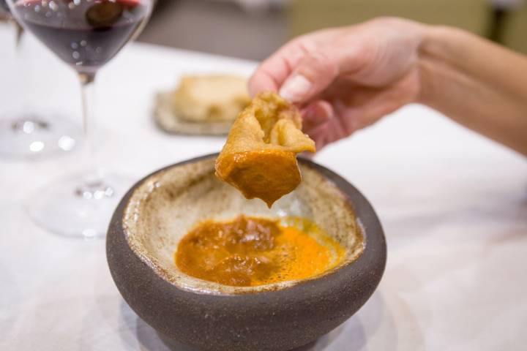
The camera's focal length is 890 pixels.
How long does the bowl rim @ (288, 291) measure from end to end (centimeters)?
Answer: roughly 15.0 centimeters
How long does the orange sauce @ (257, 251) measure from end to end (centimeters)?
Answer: roughly 9.9 centimeters
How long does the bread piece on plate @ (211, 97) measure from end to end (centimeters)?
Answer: roughly 6.4 centimeters
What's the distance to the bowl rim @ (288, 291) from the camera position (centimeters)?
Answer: roughly 45.0 centimeters
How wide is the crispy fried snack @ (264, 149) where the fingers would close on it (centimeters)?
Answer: roughly 5.8 centimeters
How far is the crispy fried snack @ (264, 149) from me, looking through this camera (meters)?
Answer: roughly 0.470 meters
